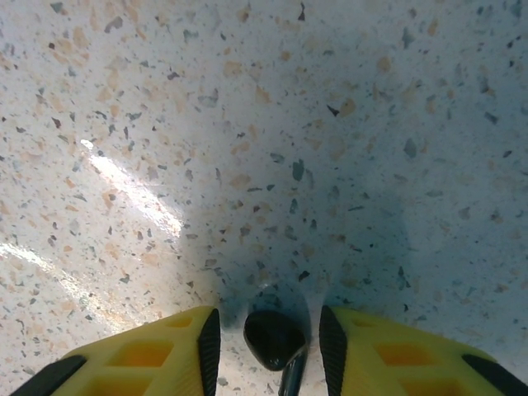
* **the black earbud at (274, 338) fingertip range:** 0.5 cm
